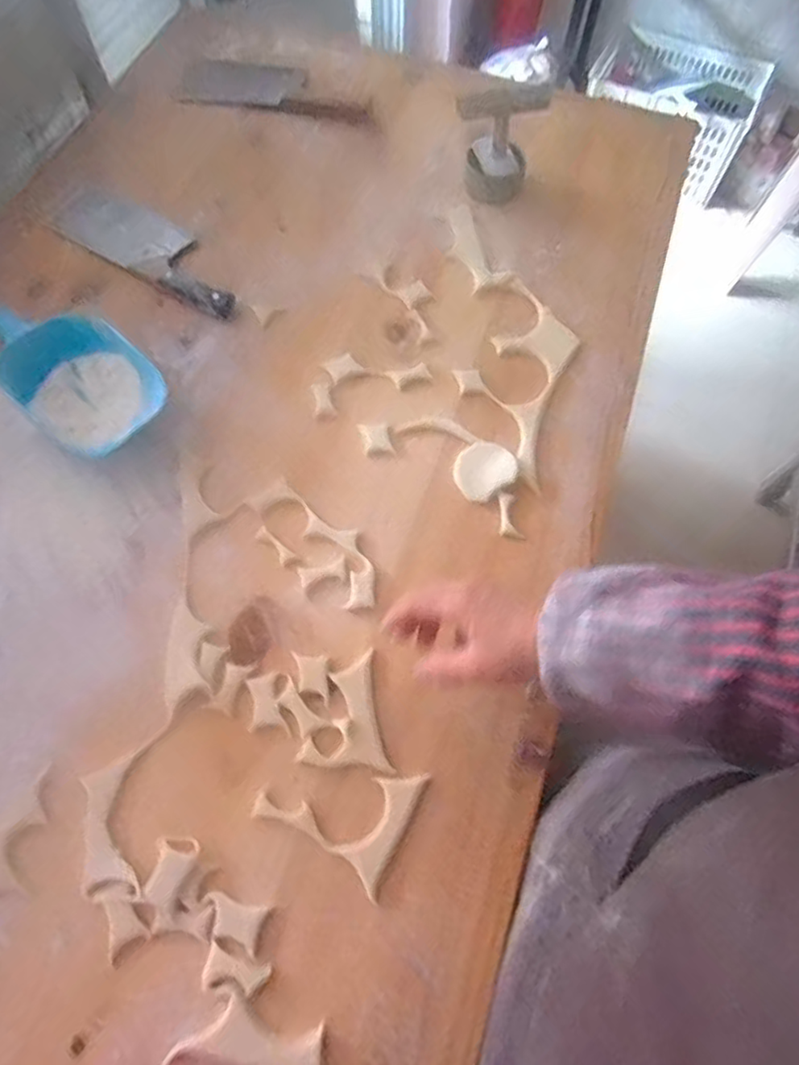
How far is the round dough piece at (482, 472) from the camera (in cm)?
60.9
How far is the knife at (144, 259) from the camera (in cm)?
72.1
